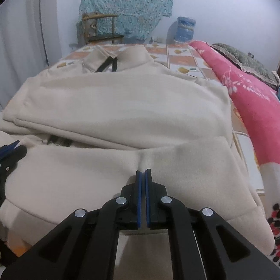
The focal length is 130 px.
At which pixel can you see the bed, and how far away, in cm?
[189,56], 40.5 cm

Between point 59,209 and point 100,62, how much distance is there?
300 millimetres

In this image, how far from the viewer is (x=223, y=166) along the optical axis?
108 mm

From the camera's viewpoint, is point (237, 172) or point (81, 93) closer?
point (237, 172)

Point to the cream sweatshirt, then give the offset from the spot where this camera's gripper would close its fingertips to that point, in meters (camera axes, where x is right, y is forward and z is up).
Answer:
(122, 111), offset (-0.025, 0.034, 0.073)

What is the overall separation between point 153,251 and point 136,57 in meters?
0.337

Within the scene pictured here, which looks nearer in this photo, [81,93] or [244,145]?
[244,145]

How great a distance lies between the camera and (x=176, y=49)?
0.451m

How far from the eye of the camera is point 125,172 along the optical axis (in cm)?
12.4

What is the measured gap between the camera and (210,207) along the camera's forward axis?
88 mm

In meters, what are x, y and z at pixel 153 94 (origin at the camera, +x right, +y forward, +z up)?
(0.021, 0.190, 0.068)

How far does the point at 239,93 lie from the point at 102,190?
33.3 centimetres

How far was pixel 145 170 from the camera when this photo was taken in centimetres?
11.9

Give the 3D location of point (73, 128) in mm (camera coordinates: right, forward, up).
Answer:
(-81, 148, 14)

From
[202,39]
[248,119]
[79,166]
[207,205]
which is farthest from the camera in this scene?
[202,39]

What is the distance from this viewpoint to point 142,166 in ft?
0.418

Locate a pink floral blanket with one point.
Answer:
(273, 137)

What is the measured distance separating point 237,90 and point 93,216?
360 millimetres

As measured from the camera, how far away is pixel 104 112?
165 millimetres

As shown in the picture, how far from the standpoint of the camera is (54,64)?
0.357m
